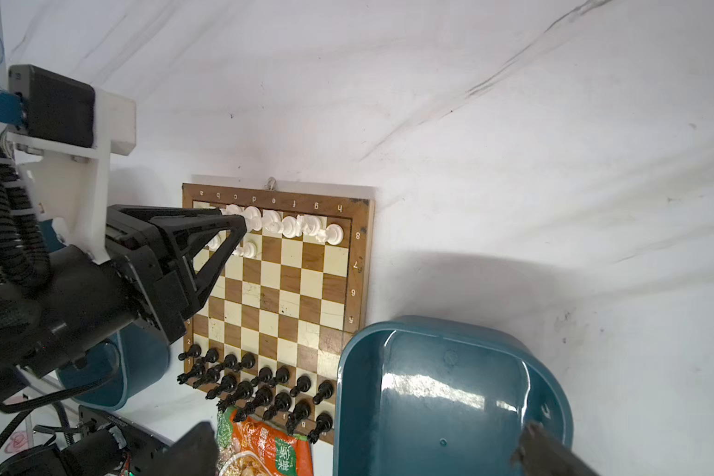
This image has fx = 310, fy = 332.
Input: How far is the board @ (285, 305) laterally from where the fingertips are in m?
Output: From here, 0.082 m left.
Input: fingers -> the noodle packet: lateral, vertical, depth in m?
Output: 0.123 m left, 0.297 m down and 0.172 m forward in the hand's frame.
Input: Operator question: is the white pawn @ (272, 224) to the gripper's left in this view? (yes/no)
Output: Yes.
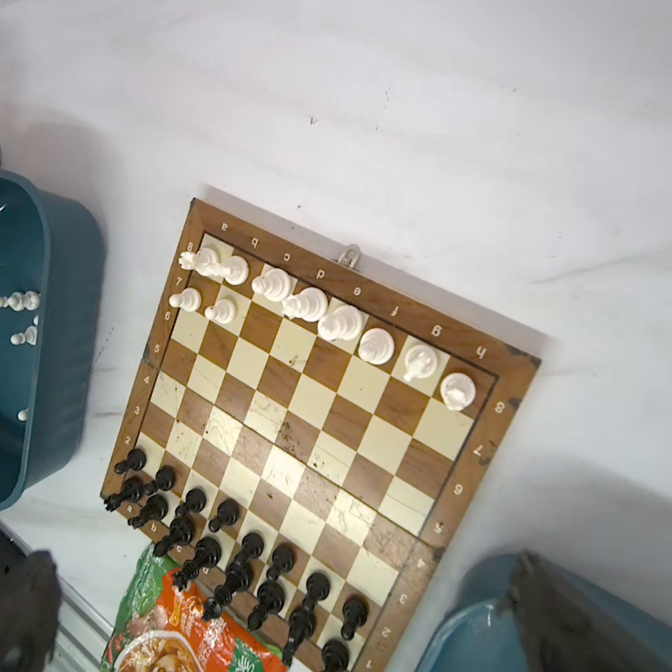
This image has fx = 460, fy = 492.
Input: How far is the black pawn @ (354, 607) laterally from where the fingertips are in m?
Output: From here, 0.047 m right.
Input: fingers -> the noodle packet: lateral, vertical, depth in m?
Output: 0.066 m left, 0.300 m down and 0.144 m forward in the hand's frame.
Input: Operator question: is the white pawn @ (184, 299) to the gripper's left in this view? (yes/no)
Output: Yes.
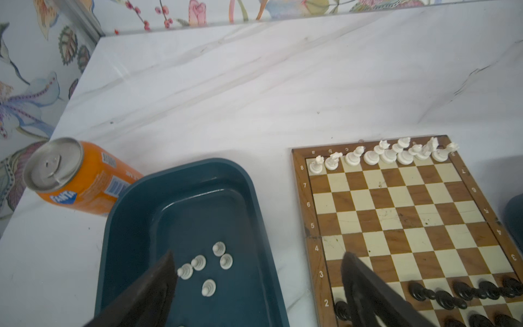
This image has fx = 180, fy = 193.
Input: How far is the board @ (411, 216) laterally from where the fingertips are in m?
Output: From here, 0.196 m right.
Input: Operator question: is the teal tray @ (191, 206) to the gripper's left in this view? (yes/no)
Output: Yes.
